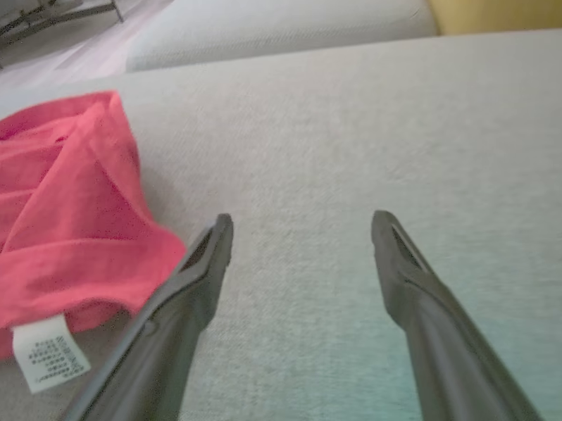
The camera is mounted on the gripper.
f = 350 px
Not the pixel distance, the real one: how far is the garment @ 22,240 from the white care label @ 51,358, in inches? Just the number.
2.4
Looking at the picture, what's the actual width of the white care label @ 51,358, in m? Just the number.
0.024
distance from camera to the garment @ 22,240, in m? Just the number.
0.170
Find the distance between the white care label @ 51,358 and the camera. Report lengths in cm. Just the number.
15.2
